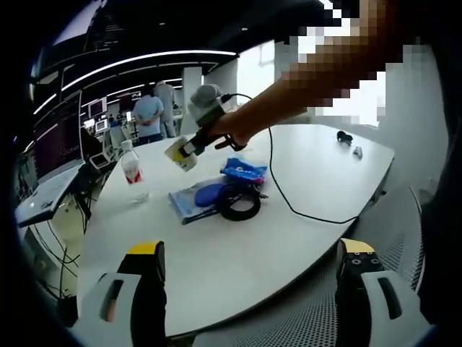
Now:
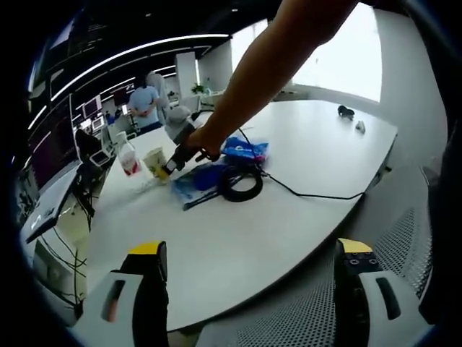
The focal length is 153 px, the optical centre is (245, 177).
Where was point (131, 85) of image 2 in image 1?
[138, 93]
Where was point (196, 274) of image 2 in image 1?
[192, 285]
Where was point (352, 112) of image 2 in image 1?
[351, 137]
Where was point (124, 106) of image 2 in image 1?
[128, 113]
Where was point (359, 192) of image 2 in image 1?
[353, 216]
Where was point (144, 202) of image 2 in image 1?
[142, 212]
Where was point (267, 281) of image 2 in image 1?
[261, 296]
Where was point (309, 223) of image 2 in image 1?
[303, 244]
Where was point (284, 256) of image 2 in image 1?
[277, 274]
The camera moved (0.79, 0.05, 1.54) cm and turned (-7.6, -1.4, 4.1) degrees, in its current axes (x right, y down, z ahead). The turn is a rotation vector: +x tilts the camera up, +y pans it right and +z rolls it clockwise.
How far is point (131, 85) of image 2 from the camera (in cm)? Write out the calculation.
Match in image 1: (138, 93)
Lens distortion: too large to triangulate
Estimated depth ≈ 199.3 cm
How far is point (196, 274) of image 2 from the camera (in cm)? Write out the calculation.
Match in image 1: (192, 285)
Lens distortion: too large to triangulate
Estimated depth ≈ 19.3 cm
